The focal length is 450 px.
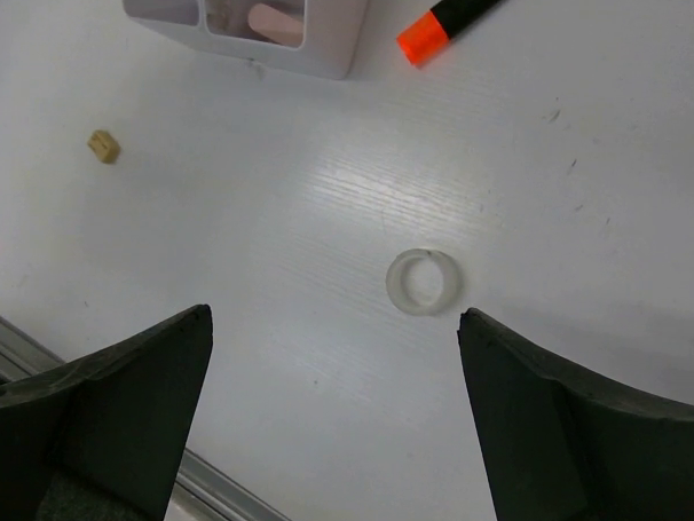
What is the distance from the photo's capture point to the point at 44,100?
54.2cm

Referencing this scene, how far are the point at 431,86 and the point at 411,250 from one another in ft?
0.416

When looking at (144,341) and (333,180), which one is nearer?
(144,341)

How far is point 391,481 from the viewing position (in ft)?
1.220

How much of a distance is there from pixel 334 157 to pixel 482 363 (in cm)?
28.7

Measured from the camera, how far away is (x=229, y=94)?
1.392 feet

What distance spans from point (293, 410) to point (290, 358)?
0.156 ft

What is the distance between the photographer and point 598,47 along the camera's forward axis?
295 millimetres

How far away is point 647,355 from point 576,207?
0.352ft

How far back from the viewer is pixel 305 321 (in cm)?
40.0

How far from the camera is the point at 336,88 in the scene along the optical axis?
1.239ft

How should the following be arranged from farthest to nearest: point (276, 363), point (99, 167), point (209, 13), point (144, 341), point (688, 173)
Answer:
point (99, 167) → point (276, 363) → point (209, 13) → point (688, 173) → point (144, 341)

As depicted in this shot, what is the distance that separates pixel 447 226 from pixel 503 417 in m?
0.250

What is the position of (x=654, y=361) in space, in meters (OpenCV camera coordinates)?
(0.201, 0.066, 0.289)

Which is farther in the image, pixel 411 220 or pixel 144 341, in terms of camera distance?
pixel 411 220

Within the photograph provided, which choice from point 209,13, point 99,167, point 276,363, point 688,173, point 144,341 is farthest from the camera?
point 99,167

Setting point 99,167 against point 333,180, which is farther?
point 99,167

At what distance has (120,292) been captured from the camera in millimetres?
499

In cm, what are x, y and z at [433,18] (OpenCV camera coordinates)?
(6.3, -17.6, 32.4)

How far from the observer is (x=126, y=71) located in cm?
48.2

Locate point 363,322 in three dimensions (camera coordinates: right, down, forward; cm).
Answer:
(1.4, 5.2, 37.6)

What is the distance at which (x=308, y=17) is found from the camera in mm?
298

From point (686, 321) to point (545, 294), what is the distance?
84 millimetres
